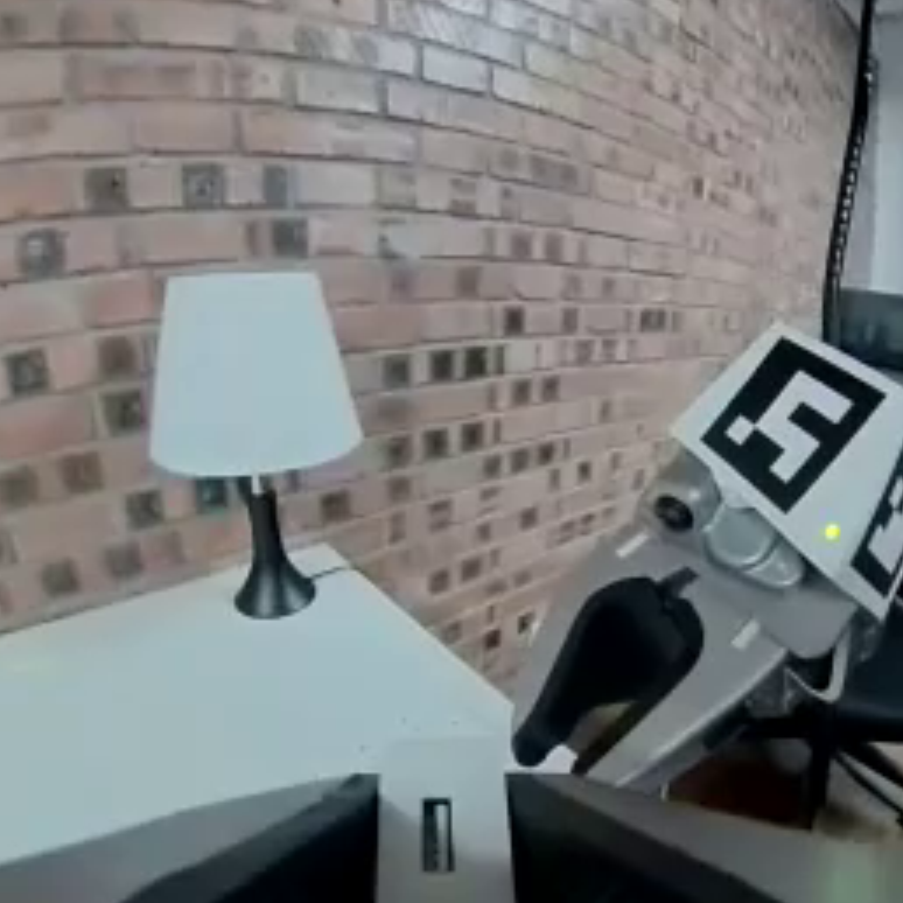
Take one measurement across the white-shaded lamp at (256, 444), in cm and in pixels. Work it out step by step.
Real size ≈ 18.3 cm
Opposite edges: (152, 444), (355, 444)
Size in pixels = 355 - 152 = 203 px
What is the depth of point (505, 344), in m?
0.802
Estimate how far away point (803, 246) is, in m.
1.353
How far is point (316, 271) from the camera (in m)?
0.593
